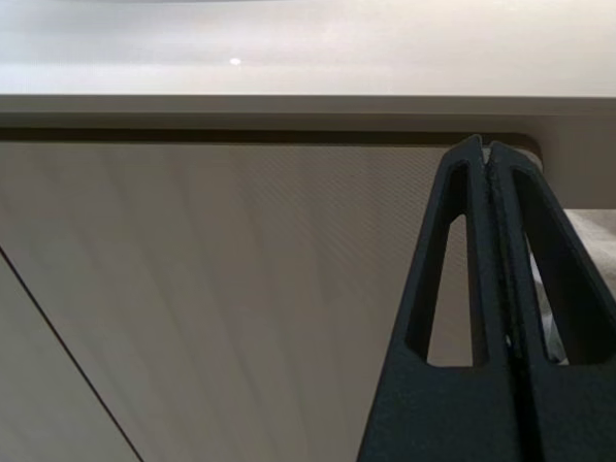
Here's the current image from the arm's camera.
**Distance, pixel (117,314) to pixel (206,99) (millimeters)?**
255

**Work out which of pixel (117,314) and pixel (361,193) is closer to the camera.**
pixel (361,193)

**How far away does pixel (379,71) sit from the point where this was shot (millimeters)?**
424

**Could you work out the distance between pixel (516,5) and pixel (379,71) (millimeters)?**
130

**Please give distance of pixel (361,193) from pixel (385,155). (Unit: millimeters)**
39

**Estimate depth: pixel (206,99). (Unit: millimeters)**
428

**What's the camera depth reading for pixel (341,9) (millimeters)?**
487

**camera to pixel (516,5) distance pls
(Unit: millimeters)**
465

